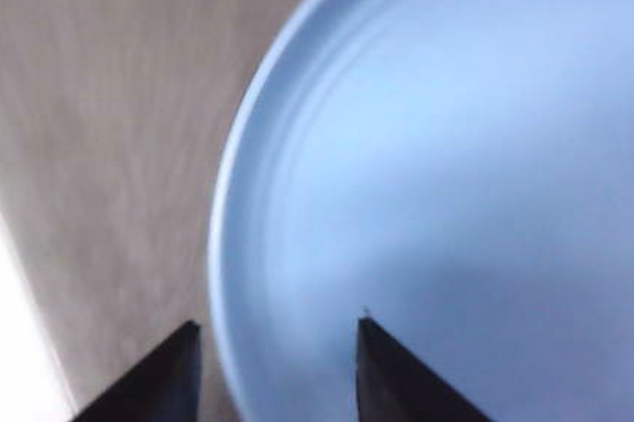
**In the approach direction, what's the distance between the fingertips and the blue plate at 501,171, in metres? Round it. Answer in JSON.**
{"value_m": 0.08}

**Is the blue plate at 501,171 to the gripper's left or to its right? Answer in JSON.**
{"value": "right"}

